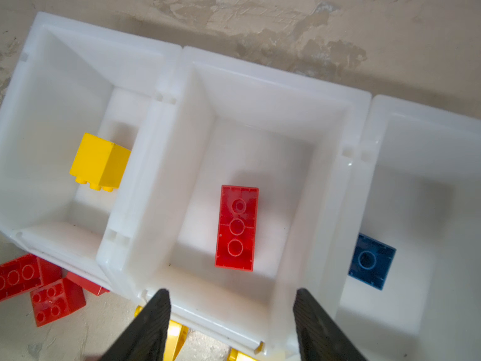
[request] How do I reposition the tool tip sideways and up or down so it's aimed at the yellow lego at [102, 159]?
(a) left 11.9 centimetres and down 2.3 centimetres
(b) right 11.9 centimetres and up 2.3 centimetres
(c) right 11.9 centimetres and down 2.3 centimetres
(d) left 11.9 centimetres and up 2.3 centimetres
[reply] (d)
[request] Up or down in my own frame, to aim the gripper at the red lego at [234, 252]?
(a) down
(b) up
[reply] (a)
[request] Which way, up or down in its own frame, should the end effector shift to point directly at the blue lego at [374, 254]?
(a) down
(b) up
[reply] (a)
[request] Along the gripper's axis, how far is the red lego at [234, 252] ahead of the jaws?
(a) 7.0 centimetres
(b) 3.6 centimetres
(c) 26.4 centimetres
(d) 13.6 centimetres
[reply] (a)
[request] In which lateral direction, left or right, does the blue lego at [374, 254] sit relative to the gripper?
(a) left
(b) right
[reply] (b)
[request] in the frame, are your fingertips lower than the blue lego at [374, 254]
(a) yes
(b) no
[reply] (a)
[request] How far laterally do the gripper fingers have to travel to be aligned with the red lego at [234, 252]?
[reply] Right 0.1 centimetres.
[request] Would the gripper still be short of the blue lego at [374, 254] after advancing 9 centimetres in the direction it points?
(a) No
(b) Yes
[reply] (a)
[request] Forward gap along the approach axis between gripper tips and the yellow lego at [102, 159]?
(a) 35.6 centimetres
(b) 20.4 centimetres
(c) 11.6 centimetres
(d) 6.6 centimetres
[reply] (c)
